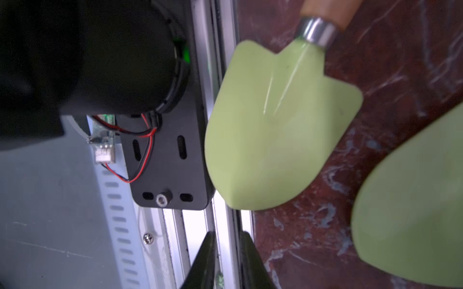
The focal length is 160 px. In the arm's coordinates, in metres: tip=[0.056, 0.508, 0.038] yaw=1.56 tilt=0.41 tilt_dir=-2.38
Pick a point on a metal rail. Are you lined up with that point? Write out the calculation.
Metal rail: at (213, 29)
Going straight down, the gripper lands at: (239, 209)
Gap right in the picture ≈ -0.019 m
Gap up in the picture ≈ 0.116 m
Picture right, in the arm's axes = (cos(yaw), sin(yaw)) = (cos(1.56), sin(1.56)) = (0.011, 1.000)
Picture up, in the arm's axes = (-sin(yaw), cos(yaw)) = (-1.000, 0.011)
Move = gap right * picture right + gap up * picture up = -0.019 * (0.011, 1.000) + 0.116 * (-1.000, 0.011) = (-0.116, -0.018) m
Target = tip + move = (0.056, 0.508) + (-0.116, -0.018) = (-0.060, 0.490) m
Length of the move = sqrt((-0.116)^2 + (-0.018)^2) = 0.117 m
Lined up (within 0.02 m)? 0.117 >= 0.02, so no
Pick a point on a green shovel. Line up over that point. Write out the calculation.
Green shovel: at (276, 125)
Going straight down, the gripper lands at: (239, 209)
Gap right in the picture ≈ 0.023 m
Gap up in the picture ≈ 0.061 m
Picture right, in the arm's axes = (cos(yaw), sin(yaw)) = (cos(1.56), sin(1.56)) = (0.011, 1.000)
Picture up, in the arm's axes = (-sin(yaw), cos(yaw)) = (-1.000, 0.011)
Move = gap right * picture right + gap up * picture up = 0.023 * (0.011, 1.000) + 0.061 * (-1.000, 0.011) = (-0.061, 0.024) m
Target = tip + move = (0.056, 0.508) + (-0.061, 0.024) = (-0.005, 0.532) m
Length of the move = sqrt((-0.061)^2 + 0.024^2) = 0.066 m
Lined up already (within 0.02 m)? 0.066 >= 0.02, so no
